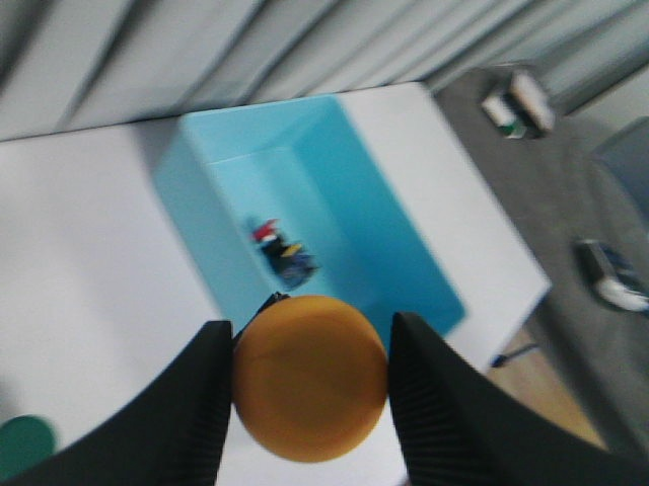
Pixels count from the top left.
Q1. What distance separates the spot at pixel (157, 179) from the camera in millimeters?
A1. Roughly 497 millimeters from the viewpoint.

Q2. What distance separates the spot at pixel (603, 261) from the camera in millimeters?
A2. Roughly 1057 millimeters from the viewpoint.

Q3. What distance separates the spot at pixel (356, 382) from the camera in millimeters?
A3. Roughly 114 millimeters from the viewpoint.

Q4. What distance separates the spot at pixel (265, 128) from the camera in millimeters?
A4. Roughly 571 millimeters from the viewpoint.

